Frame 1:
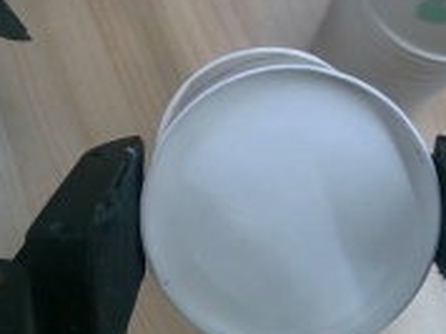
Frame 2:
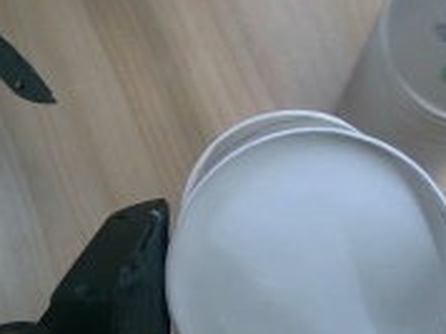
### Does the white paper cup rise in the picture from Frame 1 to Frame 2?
no

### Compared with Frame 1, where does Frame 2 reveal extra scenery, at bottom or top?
top

